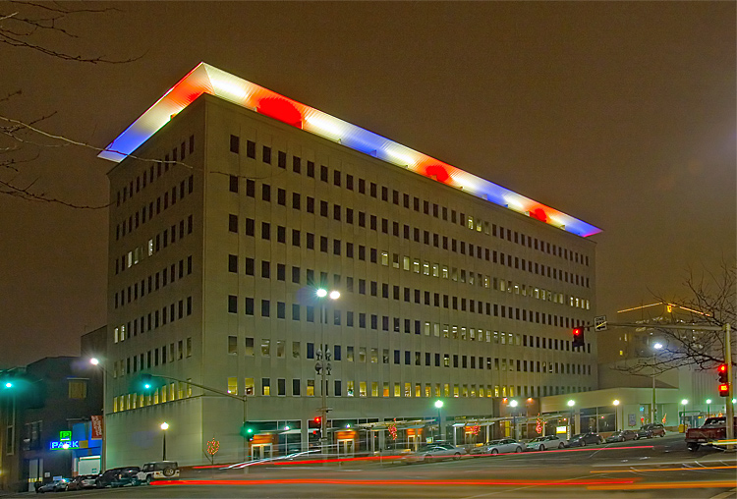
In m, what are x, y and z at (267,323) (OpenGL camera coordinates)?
(-8.38, -6.17, -66.50)

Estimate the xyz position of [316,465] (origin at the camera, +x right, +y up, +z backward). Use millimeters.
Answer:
(-3373, -14104, -52281)

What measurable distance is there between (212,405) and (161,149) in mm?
23985

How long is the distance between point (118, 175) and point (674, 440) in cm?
5705

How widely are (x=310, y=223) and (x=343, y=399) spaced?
16.0m

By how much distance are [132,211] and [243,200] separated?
15.8 m

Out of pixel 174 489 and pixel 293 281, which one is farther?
pixel 293 281

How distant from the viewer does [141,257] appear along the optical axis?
74062mm

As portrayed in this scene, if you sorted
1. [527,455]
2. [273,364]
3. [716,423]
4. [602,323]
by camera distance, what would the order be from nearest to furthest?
[602,323] < [716,423] < [527,455] < [273,364]

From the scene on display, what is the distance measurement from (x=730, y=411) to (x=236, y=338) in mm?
41223

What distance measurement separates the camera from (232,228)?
65.3 meters

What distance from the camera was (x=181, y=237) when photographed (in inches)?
2640

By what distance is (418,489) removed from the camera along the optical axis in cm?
2591

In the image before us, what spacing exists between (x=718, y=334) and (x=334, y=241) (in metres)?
43.7

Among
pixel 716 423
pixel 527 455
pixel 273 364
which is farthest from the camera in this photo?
pixel 273 364

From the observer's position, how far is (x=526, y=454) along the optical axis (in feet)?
186

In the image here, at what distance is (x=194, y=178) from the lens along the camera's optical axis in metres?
65.4

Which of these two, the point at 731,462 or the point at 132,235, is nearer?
the point at 731,462

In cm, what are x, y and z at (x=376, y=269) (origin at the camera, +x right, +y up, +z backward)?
(81, -195, -7750)

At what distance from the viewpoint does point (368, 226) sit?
7694cm

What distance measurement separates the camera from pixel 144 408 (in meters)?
70.2

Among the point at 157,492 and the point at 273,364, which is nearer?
the point at 157,492

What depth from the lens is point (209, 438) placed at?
6050cm
